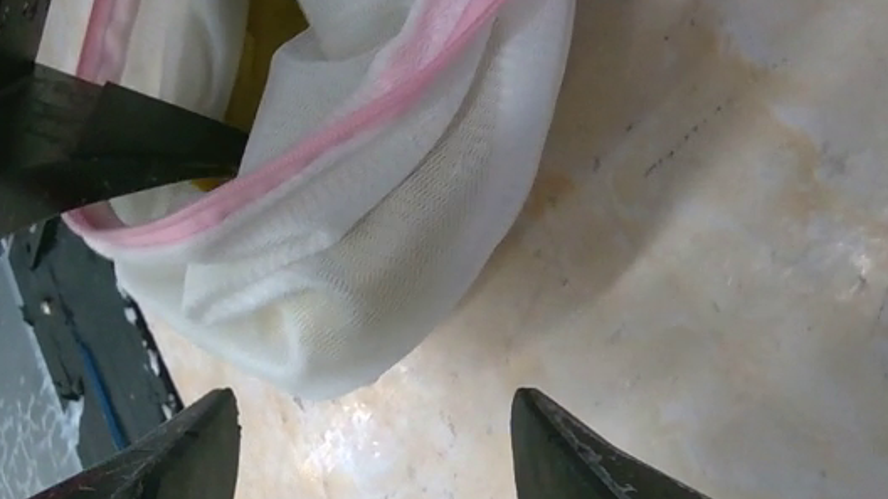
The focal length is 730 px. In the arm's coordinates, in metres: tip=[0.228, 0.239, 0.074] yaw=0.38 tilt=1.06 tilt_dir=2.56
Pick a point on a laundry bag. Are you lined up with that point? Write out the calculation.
Laundry bag: at (306, 266)
Spot straight below the gripper: (547, 371)
Error right in the image ≈ -0.005 m
Error up in the image ≈ 0.029 m
Image right, in the arm's axes = (cos(yaw), sin(yaw)) = (cos(0.38), sin(0.38)) = (0.929, 0.371)
Image up, in the arm's axes = (-sin(yaw), cos(yaw)) = (-0.371, 0.929)
Move = error right × image right + error up × image up = -0.005 × (0.929, 0.371) + 0.029 × (-0.371, 0.929) = (-0.015, 0.025) m
New position = tip + move = (0.228, 0.239) + (-0.015, 0.025) = (0.213, 0.264) m
Length of the move = √((-0.015)² + 0.025²) = 0.029 m
Lined up (within 0.02 m)? 0.029 ≥ 0.02, so no
